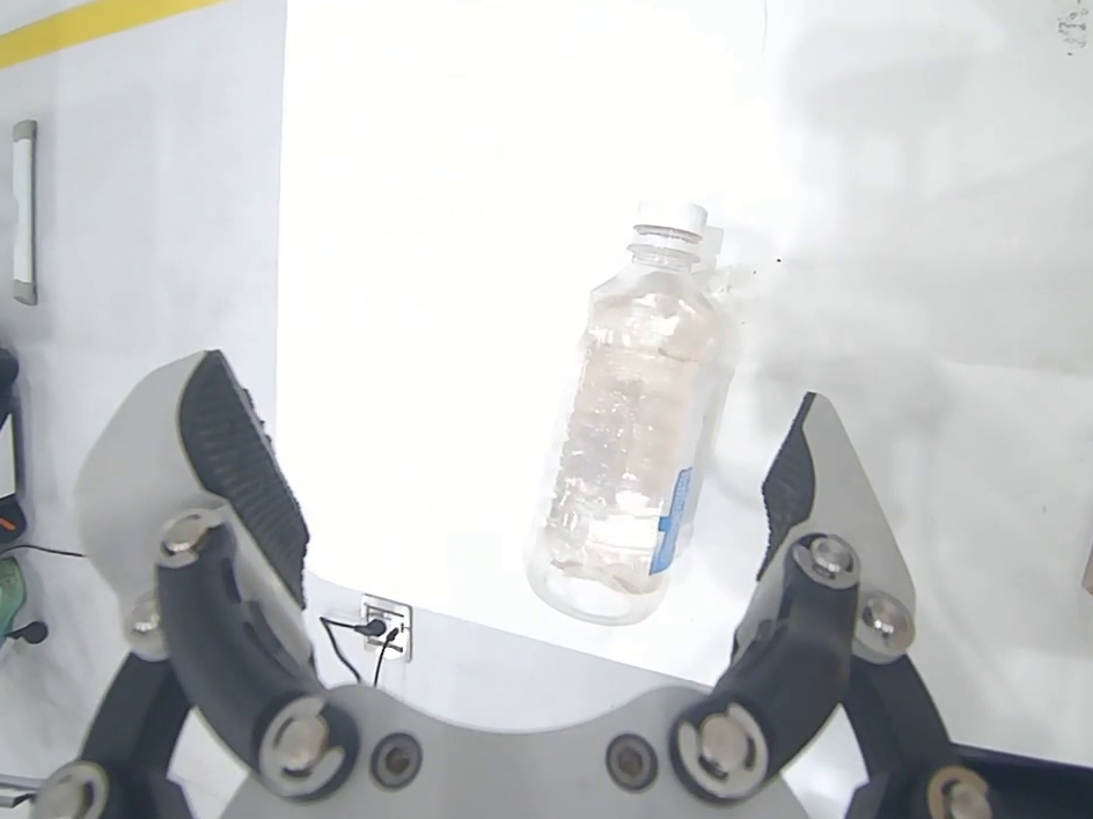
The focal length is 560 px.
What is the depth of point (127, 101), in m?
1.248
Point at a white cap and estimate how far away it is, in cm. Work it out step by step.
Pixel: (686, 219)
Endpoints: (637, 212), (706, 224)
Size in the image = sqrt((706 - 637)^2 + (224 - 212)^2) = 70 px
Actual size: about 2.8 cm
Depth = focal length * actual size / size in the image = 560 * 2.8 / 70 = 22.4 cm
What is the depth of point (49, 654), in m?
1.500
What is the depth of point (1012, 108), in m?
0.215
